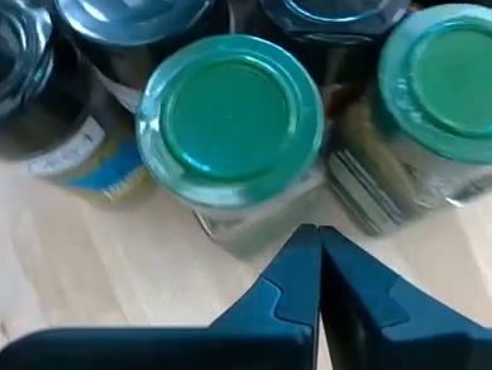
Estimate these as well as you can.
A curtain drawn sideways across the camera's view hides the green-lidded spice jar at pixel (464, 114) sooner than the lid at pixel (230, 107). Was it drawn from the right or left?
right
On a slide of this picture viewed from its printed side, which way from the lid is the green-lidded spice jar, left or right?
right
